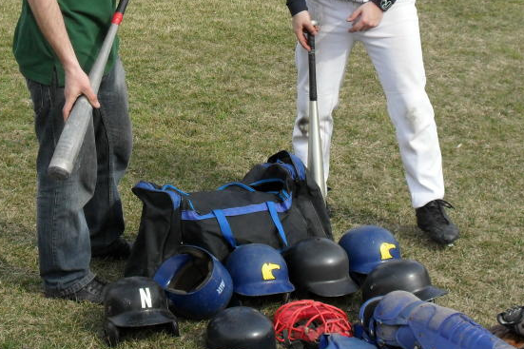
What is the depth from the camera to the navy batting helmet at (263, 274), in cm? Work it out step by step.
Edges: (225, 266), (287, 266)
Real size parallel to the image plane ≈ 27.9 cm
Apparent size = 287 - 225 = 62 px
Focal length ≈ 960 px
Distance = focal length * real size / apparent size = 960 * 27.9 / 62 = 432.0 cm
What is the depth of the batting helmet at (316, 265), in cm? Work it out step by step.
Edges: (284, 252), (356, 291)
Real size parallel to the image plane ≈ 36.6 cm
Apparent size = sqrt((356 - 284)^2 + (291 - 252)^2) = 82 px
Distance = focal length * real size / apparent size = 960 * 36.6 / 82 = 428.5 cm
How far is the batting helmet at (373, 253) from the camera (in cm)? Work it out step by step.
Edges: (349, 265), (397, 241)
Real size parallel to the image plane ≈ 25.5 cm
Apparent size = sqrt((397 - 349)^2 + (265 - 241)^2) = 54 px
Distance = focal length * real size / apparent size = 960 * 25.5 / 54 = 453.3 cm
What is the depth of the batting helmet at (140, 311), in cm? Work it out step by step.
Edges: (103, 320), (177, 320)
Real size parallel to the image plane ≈ 31.3 cm
Apparent size = 177 - 103 = 74 px
Distance = focal length * real size / apparent size = 960 * 31.3 / 74 = 406.1 cm
